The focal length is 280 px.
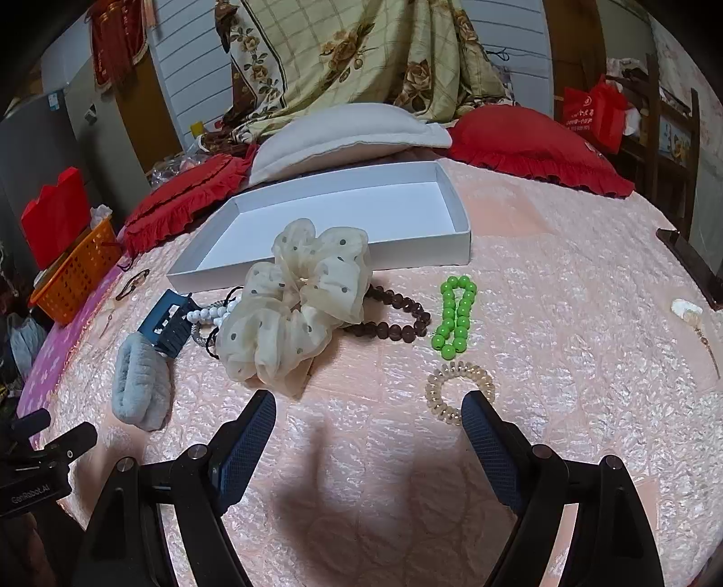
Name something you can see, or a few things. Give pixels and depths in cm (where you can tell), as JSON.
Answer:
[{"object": "fluffy grey-blue scrunchie", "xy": [140, 383], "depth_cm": 16.1}, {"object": "brown bead bracelet", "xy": [397, 323]}, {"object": "pink quilted bedspread", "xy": [565, 279], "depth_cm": 20.0}, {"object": "shallow white cardboard tray", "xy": [424, 248], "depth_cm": 22.6}, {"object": "green bead bracelet", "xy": [454, 319]}, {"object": "clear spiral hair tie", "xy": [459, 388]}]

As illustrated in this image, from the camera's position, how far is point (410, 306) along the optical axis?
20.8cm

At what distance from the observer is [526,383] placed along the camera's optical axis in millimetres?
152

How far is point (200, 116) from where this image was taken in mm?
876

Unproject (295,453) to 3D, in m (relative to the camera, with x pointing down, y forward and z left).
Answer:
(0.080, 0.150, 0.041)

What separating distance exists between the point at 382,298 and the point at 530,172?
0.36 m

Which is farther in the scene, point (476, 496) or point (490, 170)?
point (490, 170)

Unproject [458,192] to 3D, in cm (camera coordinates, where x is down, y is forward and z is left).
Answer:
(-17.0, 32.7, -12.6)

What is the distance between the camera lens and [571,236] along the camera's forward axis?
0.783 feet

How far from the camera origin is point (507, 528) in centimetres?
9.8

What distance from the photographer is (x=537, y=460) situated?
0.06 m

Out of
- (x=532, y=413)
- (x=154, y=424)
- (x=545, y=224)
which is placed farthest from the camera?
(x=545, y=224)

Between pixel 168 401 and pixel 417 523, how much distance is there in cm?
20.7

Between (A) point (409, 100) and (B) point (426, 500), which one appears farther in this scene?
(A) point (409, 100)

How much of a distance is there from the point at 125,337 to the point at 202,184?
0.32 metres

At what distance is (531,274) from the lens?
21.2 cm

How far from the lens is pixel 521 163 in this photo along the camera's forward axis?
354 millimetres

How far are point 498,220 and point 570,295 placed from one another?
0.416 ft
